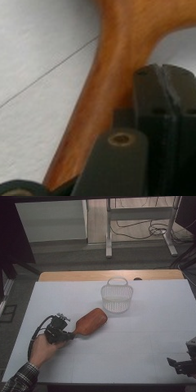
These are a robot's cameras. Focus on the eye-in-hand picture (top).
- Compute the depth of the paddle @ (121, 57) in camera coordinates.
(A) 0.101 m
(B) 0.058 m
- A
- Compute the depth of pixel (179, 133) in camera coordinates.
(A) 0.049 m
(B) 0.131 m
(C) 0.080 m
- C
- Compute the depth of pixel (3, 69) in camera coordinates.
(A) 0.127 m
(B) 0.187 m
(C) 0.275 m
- A
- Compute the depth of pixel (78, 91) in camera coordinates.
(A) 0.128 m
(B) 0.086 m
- A
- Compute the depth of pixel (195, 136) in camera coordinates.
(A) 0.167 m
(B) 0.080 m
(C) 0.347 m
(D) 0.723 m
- B
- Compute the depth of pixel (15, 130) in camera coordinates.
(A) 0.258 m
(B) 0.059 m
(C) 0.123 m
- C
